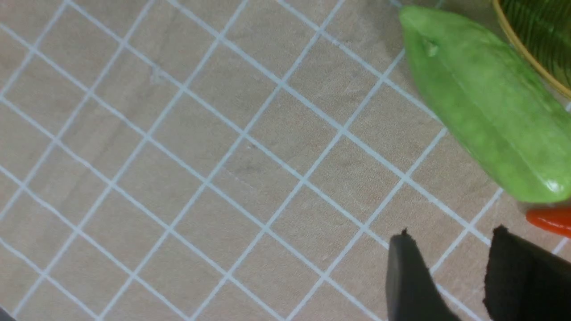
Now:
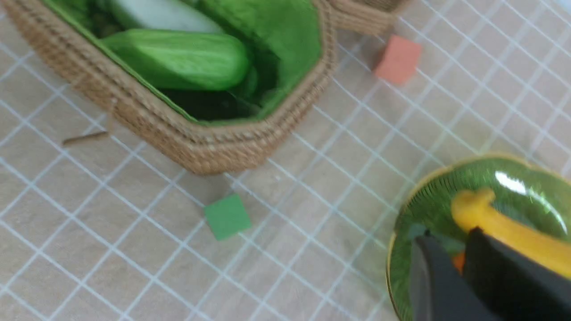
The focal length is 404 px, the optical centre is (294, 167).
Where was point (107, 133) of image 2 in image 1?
out of view
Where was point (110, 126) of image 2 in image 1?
out of view
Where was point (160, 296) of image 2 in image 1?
out of view
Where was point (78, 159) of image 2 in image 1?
out of view
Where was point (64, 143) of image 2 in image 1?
out of view
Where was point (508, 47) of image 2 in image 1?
out of view
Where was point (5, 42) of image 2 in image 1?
out of view
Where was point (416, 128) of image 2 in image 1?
out of view
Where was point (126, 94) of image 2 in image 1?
out of view
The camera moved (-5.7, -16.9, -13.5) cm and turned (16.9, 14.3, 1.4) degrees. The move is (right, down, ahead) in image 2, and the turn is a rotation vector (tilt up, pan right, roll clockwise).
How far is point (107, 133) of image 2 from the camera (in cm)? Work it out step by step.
Same point in image 1: out of view, so can't triangulate
Depth ≈ 39.9 cm
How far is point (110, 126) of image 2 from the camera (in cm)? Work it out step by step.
Same point in image 1: out of view, so can't triangulate
Depth ≈ 40.2 cm
